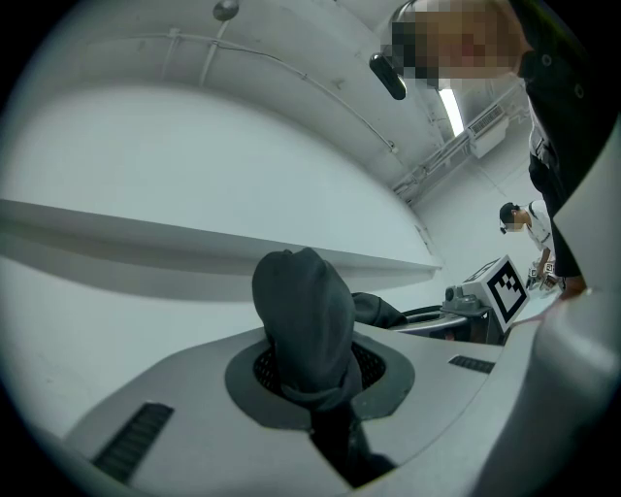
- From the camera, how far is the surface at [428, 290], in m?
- That's 1.52 m.
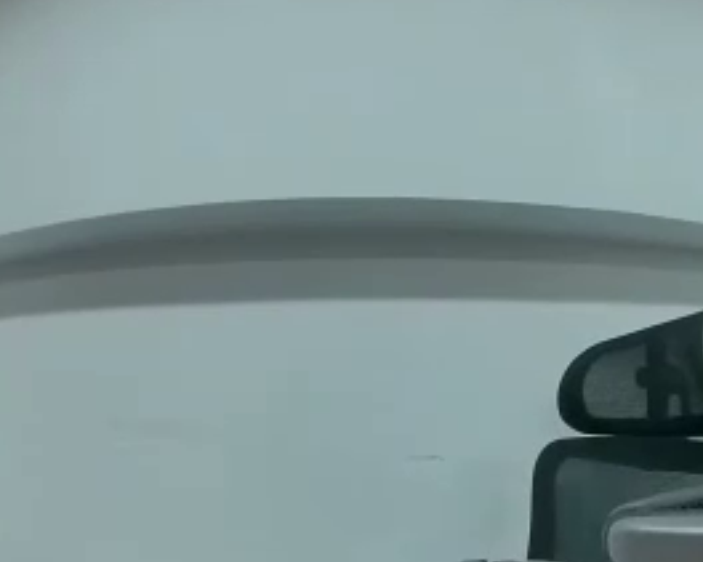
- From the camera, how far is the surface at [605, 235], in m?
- That's 0.80 m.
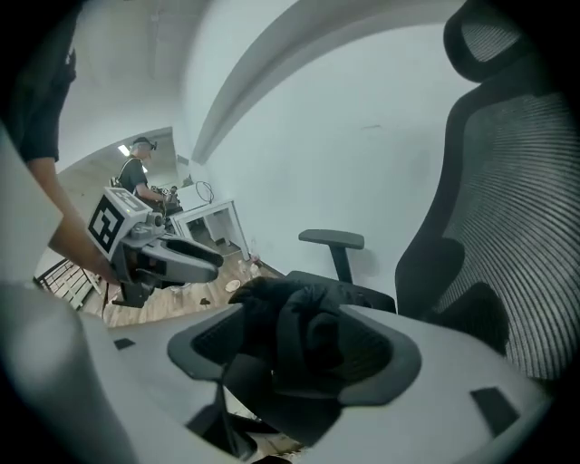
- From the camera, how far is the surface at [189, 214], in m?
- That's 1.08 m.
